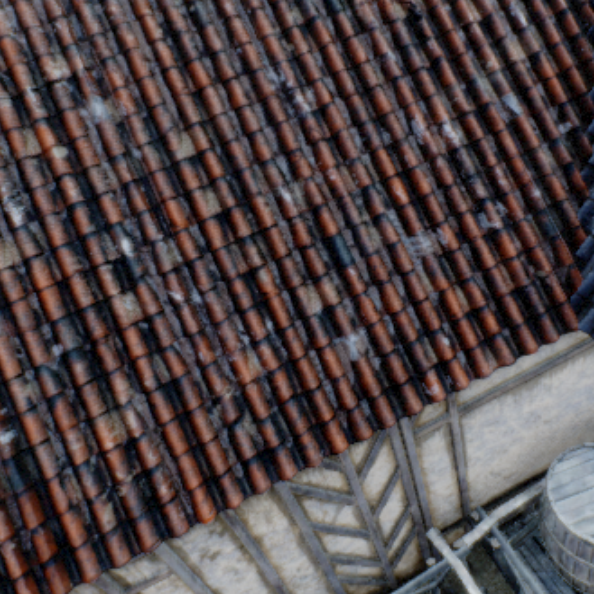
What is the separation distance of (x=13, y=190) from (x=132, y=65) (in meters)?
1.16

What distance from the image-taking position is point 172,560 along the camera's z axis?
4243 mm

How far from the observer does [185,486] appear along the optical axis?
12.7 ft

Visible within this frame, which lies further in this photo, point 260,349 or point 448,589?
point 448,589

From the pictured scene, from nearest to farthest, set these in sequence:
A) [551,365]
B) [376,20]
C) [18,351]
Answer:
1. [18,351]
2. [376,20]
3. [551,365]

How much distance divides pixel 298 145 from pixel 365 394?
1794 millimetres

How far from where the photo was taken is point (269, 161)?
13.1 ft

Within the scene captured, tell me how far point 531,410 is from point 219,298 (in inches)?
113

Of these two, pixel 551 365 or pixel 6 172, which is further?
pixel 551 365

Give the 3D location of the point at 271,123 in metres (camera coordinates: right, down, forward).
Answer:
(-0.17, -1.25, 4.04)

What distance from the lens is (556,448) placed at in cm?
552

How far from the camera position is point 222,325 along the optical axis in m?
3.90

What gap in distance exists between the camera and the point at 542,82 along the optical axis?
419cm

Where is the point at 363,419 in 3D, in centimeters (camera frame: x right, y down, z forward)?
(46, 80, 393)

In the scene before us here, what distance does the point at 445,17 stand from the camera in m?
4.15

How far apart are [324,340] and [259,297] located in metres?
0.53

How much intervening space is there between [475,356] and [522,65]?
7.35ft

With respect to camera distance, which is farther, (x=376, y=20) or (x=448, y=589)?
(x=448, y=589)

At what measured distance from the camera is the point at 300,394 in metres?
3.95

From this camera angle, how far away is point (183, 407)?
12.8 ft

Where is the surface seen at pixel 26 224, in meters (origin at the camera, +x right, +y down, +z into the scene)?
(-1.76, -0.49, 3.90)

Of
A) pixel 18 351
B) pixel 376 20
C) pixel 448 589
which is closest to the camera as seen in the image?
pixel 18 351

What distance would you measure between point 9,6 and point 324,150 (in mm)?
2418
